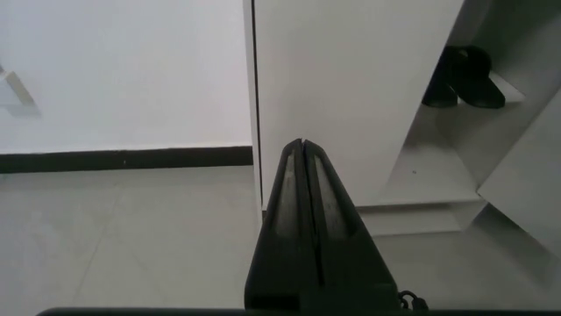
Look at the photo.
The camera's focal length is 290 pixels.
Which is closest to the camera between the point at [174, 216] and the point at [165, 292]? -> point at [165, 292]
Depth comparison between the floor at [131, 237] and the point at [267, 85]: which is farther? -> floor at [131, 237]
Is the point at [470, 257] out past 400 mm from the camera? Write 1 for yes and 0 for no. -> 1
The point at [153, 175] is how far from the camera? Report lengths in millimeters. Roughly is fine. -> 913
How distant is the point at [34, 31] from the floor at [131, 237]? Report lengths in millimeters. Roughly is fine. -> 536
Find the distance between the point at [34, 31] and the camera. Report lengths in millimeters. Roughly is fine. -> 637
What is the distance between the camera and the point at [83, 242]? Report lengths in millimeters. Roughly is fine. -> 758
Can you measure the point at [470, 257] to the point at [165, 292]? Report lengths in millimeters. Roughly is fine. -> 783
